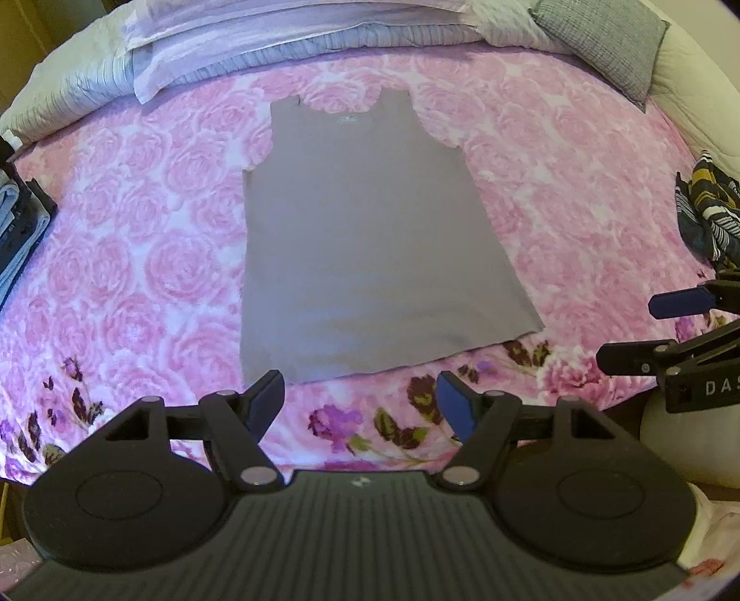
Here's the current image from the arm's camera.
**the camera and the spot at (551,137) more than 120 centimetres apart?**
No

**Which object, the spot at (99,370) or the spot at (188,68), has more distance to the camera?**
It would be the spot at (188,68).

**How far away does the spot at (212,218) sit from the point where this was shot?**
Roughly 49.0 centimetres from the viewpoint.

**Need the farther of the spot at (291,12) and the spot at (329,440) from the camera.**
The spot at (291,12) is the farther one.

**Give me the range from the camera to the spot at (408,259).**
It's about 46.1 centimetres away.

